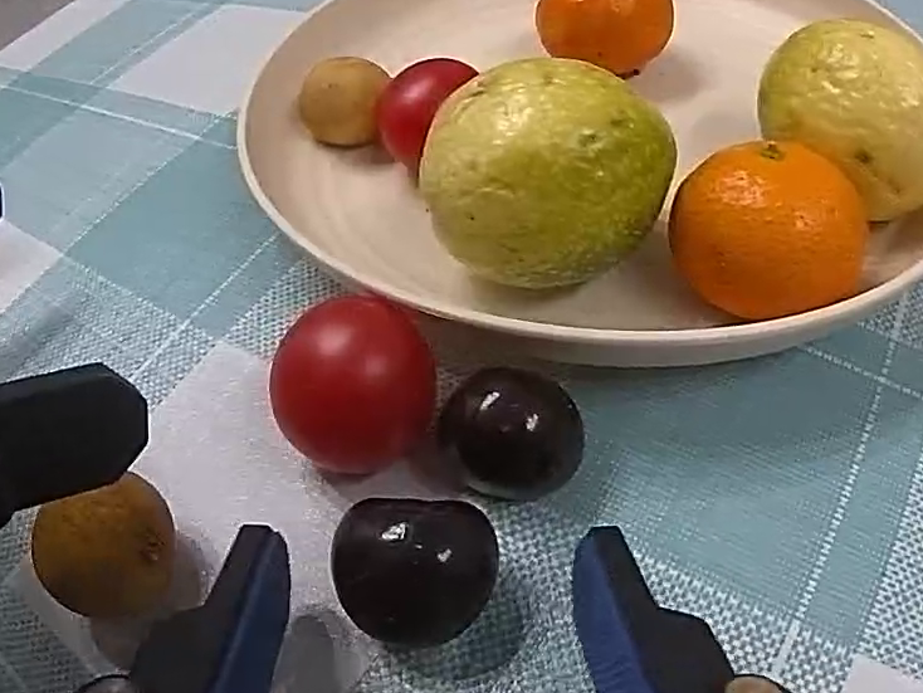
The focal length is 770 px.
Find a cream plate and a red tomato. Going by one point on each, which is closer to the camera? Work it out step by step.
Cream plate: at (343, 211), depth: about 19.3 cm
Red tomato: at (353, 384), depth: about 13.0 cm
Comparison: 13.0 < 19.3
Closer to the camera: red tomato
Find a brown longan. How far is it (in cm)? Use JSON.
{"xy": [105, 545], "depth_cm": 12.1}
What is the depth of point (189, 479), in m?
0.155
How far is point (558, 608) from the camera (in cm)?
12.7
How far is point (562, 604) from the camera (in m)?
0.127
